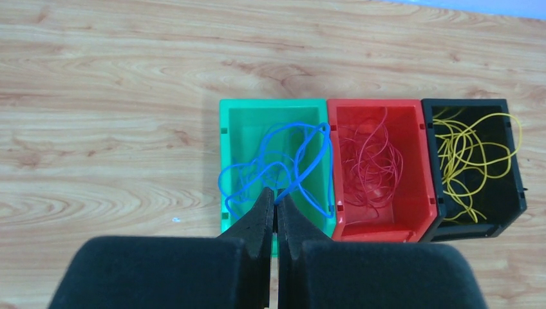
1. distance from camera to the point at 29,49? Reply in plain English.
The point at 29,49 has a depth from the camera of 356 millimetres.
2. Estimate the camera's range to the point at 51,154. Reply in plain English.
The point at 51,154 lies at roughly 340 millimetres from the camera.
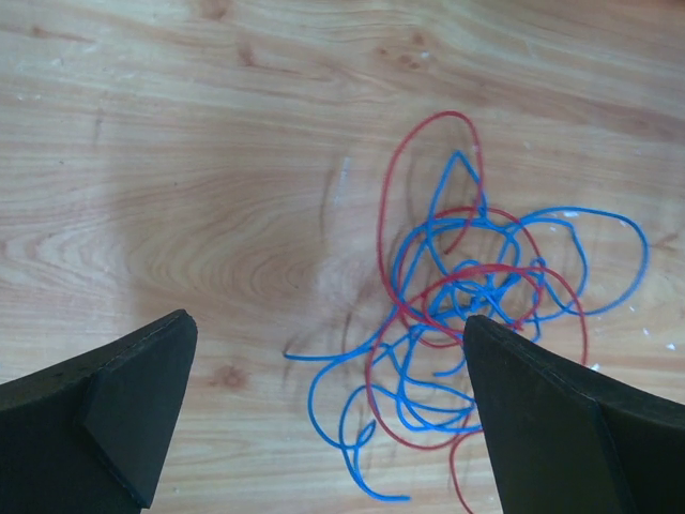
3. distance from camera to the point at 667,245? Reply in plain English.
The point at 667,245 has a depth from the camera of 280 millimetres.
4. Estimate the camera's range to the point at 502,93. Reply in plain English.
The point at 502,93 lies at roughly 228 millimetres from the camera.
